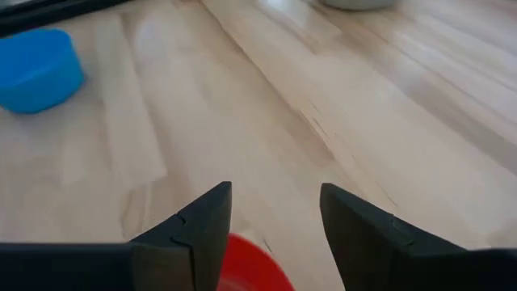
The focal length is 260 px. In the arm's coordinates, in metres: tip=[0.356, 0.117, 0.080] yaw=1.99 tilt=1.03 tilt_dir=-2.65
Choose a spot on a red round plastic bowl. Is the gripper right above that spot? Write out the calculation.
Red round plastic bowl: at (252, 273)
Going straight down, the gripper lands at: (288, 260)
Error right in the picture ≈ -0.024 m
Error up in the picture ≈ -0.014 m
Picture right, in the arm's axes = (cos(yaw), sin(yaw)) = (cos(1.99), sin(1.99)) = (-0.407, 0.913)
Picture up, in the arm's axes = (-sin(yaw), cos(yaw)) = (-0.913, -0.407)
Move = error right * picture right + error up * picture up = -0.024 * (-0.407, 0.913) + (-0.014) * (-0.913, -0.407) = (0.023, -0.016) m
Target = tip + move = (0.356, 0.117) + (0.023, -0.016) = (0.379, 0.101) m
Length of the move = sqrt(0.023^2 + (-0.016)^2) = 0.028 m
Lined up (within 0.02 m)? 0.028 >= 0.02, so no
